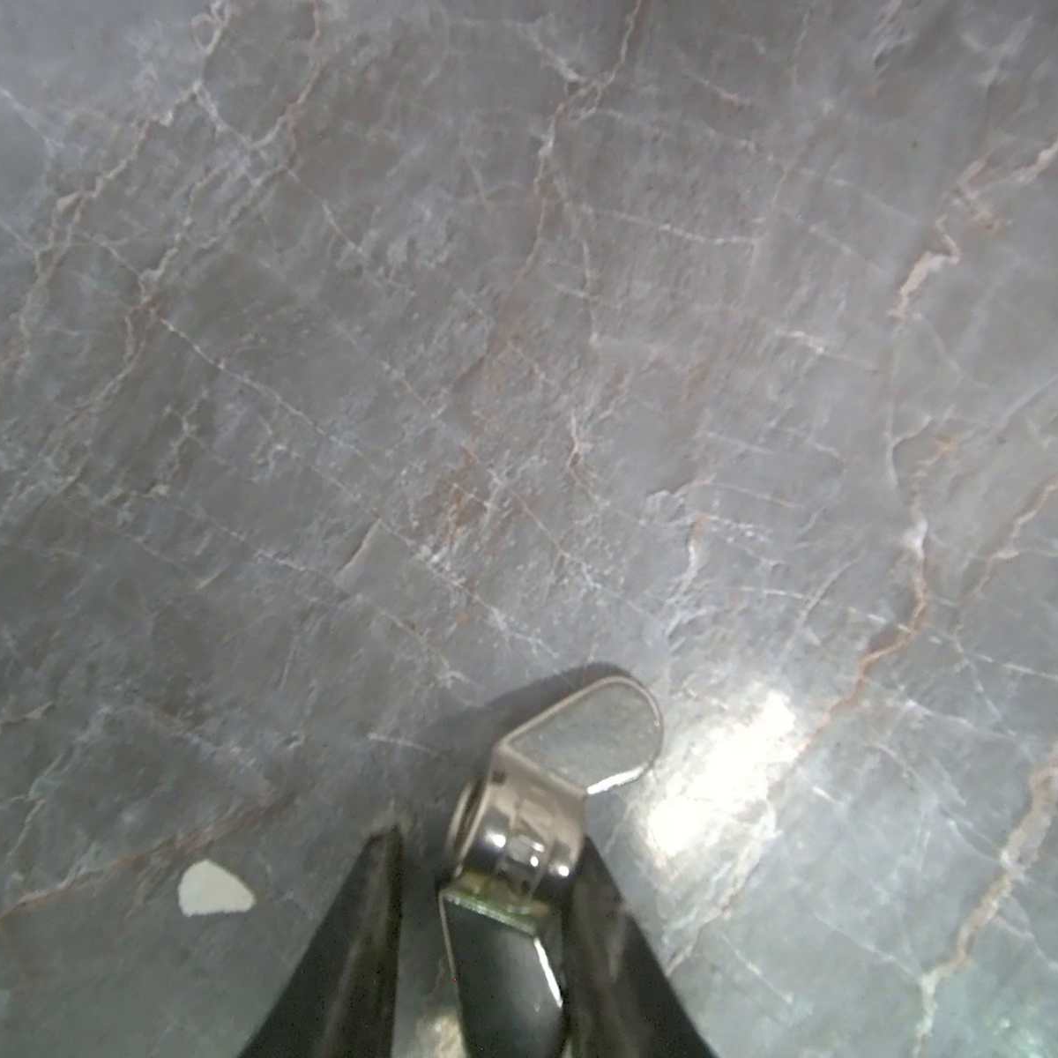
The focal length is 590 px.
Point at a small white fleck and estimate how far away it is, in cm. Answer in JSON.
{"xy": [212, 890], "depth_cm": 9.9}
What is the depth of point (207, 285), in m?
0.103
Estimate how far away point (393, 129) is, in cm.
10.5
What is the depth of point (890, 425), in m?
0.102
